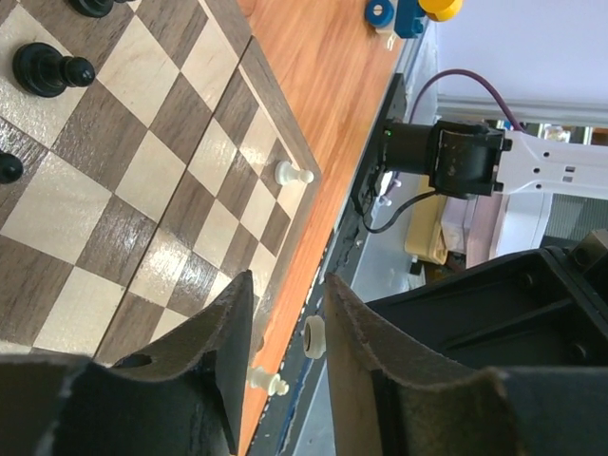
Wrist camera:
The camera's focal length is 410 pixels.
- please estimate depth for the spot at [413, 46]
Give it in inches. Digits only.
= 23.9
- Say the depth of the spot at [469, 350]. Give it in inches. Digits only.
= 5.8
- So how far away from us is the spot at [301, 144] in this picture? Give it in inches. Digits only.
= 11.6
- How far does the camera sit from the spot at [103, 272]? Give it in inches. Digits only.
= 6.3
